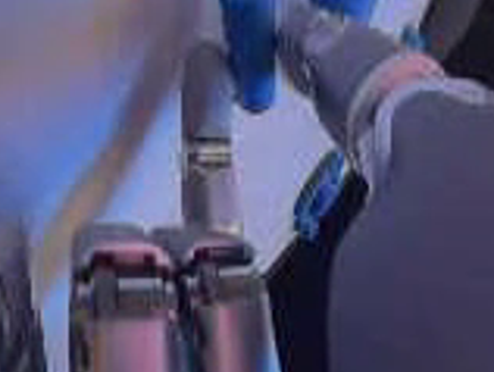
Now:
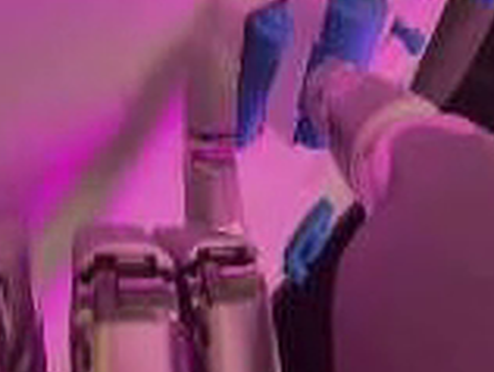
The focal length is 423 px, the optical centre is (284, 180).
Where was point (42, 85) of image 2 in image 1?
[10, 36]
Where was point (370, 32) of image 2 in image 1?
out of view
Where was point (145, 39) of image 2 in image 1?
out of view
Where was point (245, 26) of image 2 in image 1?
out of view
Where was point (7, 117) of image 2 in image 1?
out of view
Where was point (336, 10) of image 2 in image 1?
out of view
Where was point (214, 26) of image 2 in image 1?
out of view
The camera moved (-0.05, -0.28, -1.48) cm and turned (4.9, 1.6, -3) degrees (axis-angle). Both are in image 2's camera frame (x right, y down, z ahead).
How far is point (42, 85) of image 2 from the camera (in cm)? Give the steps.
Match in image 1: (10, 36)
Lens distortion: too large to triangulate
Depth ≈ 9.4 cm
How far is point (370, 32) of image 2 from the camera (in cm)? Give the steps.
Match in image 1: out of view, so can't triangulate
Depth ≈ 14.9 cm
